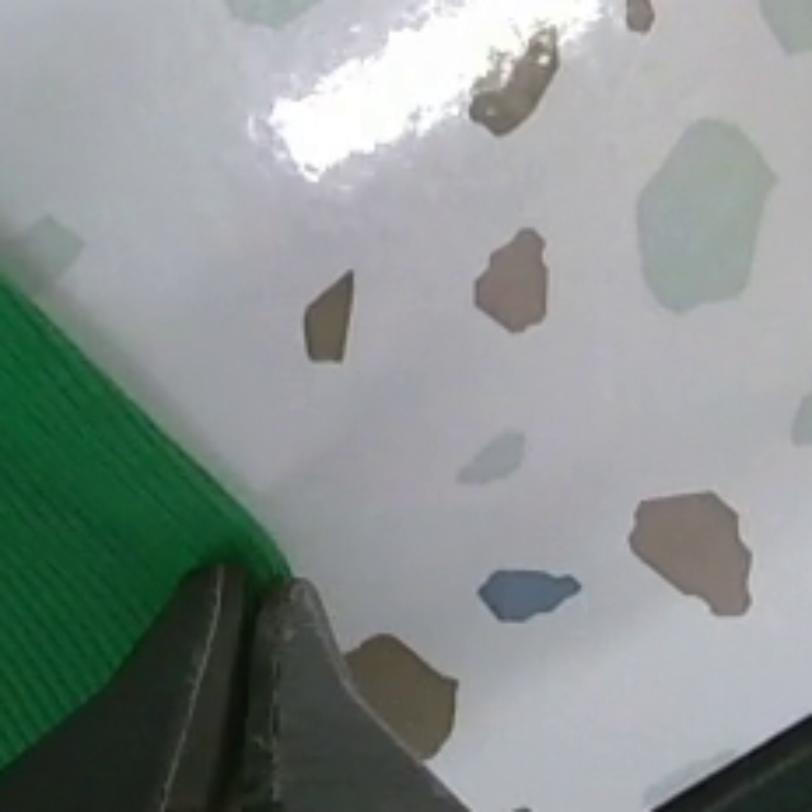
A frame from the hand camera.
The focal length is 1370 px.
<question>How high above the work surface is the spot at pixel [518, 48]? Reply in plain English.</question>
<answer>Measured up from the work surface, the spot at pixel [518, 48] is at 0 mm.</answer>
